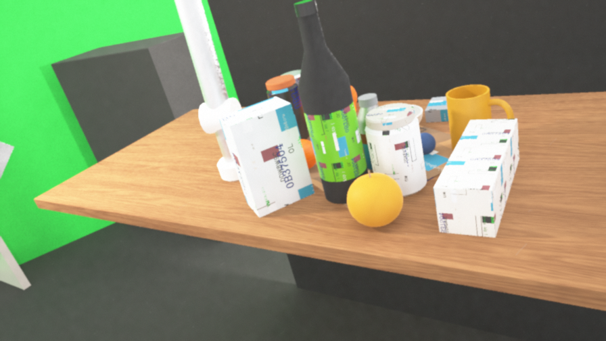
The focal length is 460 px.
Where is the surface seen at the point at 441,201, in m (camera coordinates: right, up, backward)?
(0.173, -0.039, -0.578)

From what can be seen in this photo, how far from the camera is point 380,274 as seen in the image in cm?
173.4

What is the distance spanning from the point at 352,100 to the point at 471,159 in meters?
0.185

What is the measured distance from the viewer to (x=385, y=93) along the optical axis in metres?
1.356

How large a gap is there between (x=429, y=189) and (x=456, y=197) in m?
0.141

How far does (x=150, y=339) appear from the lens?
1.980 meters

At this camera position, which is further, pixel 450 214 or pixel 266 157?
pixel 266 157

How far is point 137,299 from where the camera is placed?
2.263 m

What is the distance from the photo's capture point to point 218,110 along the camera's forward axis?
85.2cm

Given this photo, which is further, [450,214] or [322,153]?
[322,153]

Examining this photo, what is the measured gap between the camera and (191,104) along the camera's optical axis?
231.6 centimetres

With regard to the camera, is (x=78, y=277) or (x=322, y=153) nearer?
(x=322, y=153)

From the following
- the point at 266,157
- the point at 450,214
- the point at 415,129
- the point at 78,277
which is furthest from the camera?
the point at 78,277

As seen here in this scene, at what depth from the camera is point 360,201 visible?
2.015ft

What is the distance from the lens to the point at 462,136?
0.680 metres

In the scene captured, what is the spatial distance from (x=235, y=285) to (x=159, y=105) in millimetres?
943

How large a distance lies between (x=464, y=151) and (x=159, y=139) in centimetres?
89.8

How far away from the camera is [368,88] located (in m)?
1.377

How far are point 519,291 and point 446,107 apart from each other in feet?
1.565

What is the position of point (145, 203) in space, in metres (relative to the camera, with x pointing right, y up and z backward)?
(-0.310, -0.066, -0.911)

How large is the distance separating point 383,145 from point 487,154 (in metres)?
0.140

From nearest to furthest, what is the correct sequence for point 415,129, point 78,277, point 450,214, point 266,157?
point 450,214, point 415,129, point 266,157, point 78,277

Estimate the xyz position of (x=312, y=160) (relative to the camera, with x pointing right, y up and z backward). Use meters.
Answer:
(0.017, 0.018, -0.842)
